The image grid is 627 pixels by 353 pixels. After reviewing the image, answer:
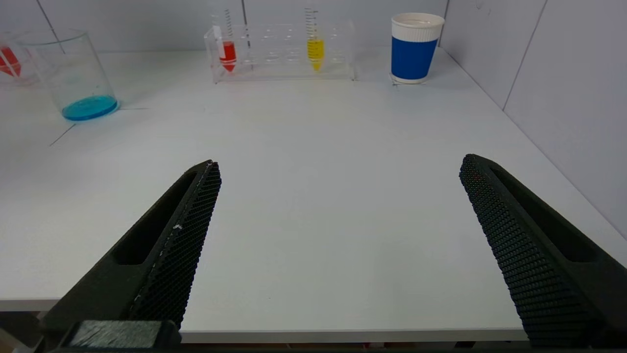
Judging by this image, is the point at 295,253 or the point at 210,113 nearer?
the point at 295,253

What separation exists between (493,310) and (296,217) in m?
0.17

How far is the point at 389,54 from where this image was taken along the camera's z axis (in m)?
0.62

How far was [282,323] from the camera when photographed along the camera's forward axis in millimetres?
215

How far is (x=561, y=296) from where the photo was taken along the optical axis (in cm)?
7.1

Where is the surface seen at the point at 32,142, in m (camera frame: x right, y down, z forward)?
(-0.359, -0.048, 0.401)

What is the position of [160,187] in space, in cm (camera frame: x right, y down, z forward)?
(-16.2, 0.7, 33.0)

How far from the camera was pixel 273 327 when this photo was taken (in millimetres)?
213

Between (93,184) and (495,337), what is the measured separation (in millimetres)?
392

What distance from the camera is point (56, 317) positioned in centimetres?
6.3

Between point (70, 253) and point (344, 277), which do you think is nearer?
point (344, 277)

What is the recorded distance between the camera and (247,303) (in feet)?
0.75

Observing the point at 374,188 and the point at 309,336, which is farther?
the point at 374,188

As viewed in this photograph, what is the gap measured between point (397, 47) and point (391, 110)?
0.11m

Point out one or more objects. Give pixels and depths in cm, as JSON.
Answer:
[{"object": "yellow tube", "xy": [315, 51], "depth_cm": 50.9}, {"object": "red tube", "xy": [226, 54], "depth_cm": 51.7}]

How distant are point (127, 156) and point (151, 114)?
0.10 m

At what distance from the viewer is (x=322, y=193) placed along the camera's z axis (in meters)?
0.32

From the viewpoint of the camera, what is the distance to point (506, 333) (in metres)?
0.21
